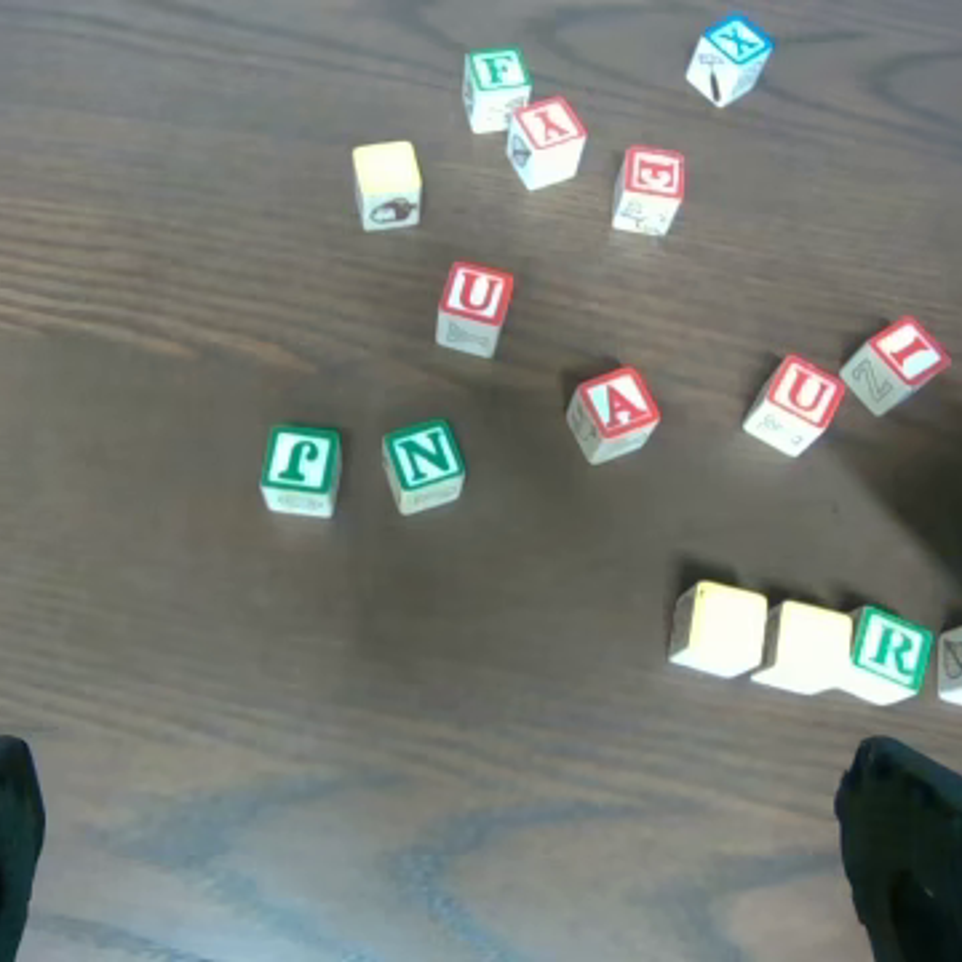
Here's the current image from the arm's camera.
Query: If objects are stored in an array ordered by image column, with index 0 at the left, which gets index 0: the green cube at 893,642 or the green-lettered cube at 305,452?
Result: the green-lettered cube
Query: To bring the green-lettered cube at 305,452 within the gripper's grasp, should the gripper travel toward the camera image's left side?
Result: yes
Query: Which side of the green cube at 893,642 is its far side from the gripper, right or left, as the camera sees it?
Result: right
